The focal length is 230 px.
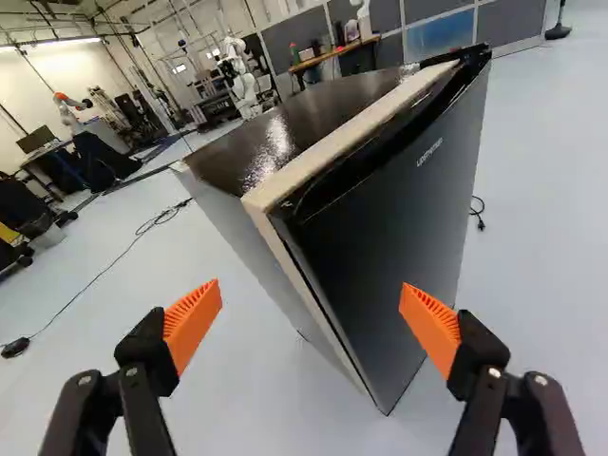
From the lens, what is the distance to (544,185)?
114.4 centimetres

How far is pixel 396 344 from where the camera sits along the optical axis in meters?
0.496

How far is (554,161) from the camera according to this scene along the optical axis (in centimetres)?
124.5

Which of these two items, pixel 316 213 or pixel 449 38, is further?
pixel 449 38

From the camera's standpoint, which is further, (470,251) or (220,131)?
(220,131)

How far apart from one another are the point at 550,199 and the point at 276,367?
58.38 inches

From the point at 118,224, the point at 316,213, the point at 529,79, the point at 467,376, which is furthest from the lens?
the point at 118,224

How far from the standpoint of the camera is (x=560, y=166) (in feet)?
3.945

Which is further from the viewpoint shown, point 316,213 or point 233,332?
point 233,332

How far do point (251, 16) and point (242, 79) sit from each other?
5452mm

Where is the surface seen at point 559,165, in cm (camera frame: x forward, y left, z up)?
(121.4, -135.7, 39.6)

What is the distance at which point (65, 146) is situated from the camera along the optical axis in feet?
13.327

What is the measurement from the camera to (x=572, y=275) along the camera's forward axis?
805 millimetres

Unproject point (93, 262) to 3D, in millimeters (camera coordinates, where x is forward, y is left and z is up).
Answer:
(2081, 2055, -236)

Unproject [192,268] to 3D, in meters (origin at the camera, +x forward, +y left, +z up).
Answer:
(1.533, 0.820, -0.210)

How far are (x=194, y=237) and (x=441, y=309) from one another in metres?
1.984

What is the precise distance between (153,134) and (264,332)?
750.2 cm

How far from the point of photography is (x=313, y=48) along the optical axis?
2.639 m

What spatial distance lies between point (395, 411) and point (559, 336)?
0.564 m

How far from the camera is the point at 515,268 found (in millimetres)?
890

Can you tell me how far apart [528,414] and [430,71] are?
0.455 metres

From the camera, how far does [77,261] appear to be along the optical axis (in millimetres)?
2222

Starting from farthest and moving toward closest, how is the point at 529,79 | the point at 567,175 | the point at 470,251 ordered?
the point at 529,79, the point at 567,175, the point at 470,251
